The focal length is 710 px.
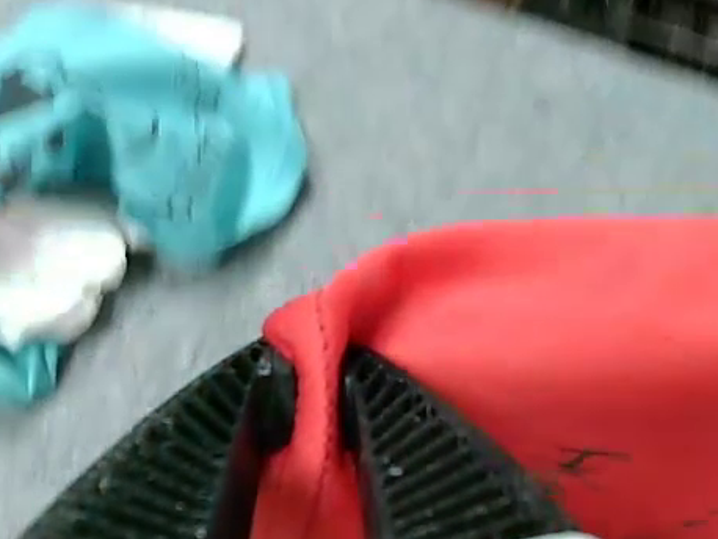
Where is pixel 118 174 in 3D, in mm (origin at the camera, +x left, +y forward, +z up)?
(113, 331, 45)

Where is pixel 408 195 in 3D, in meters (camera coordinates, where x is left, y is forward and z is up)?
(-0.028, 0.408, 0.043)

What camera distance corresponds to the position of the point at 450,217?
40.4cm

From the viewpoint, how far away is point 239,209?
368mm

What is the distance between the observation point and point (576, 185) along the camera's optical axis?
426 mm

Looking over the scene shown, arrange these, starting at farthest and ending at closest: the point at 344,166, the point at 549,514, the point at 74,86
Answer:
the point at 344,166 > the point at 74,86 > the point at 549,514

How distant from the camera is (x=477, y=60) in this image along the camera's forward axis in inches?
18.48

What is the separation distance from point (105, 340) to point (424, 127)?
8.77 inches

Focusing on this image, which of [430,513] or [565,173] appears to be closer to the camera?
[430,513]

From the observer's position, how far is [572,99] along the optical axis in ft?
1.512

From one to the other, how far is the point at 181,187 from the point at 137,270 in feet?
0.176

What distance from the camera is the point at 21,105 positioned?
0.319m

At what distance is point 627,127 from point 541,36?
89 mm

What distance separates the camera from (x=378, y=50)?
463mm

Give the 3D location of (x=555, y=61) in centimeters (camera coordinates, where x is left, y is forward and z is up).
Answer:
(-13.2, 47.6, 13.9)

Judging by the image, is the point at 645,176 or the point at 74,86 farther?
the point at 645,176

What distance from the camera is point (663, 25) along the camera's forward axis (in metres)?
1.269

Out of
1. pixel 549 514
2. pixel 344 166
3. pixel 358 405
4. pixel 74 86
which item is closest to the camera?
pixel 549 514

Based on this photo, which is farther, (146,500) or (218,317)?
(218,317)

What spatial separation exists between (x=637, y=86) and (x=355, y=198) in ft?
0.702

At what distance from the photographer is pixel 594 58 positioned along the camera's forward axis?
48.2 cm

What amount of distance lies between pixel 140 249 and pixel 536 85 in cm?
27.2

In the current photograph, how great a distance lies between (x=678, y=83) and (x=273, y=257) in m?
0.301
